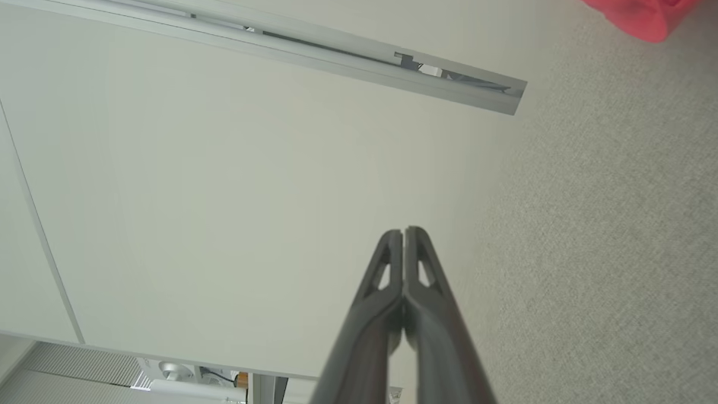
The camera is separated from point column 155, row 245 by 0.965 meters.
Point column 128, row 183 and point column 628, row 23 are 0.955 meters apart.
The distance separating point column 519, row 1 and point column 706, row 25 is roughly 0.528 meters.
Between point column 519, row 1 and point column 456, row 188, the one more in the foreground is point column 519, row 1.
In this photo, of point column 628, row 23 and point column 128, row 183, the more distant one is point column 128, row 183.
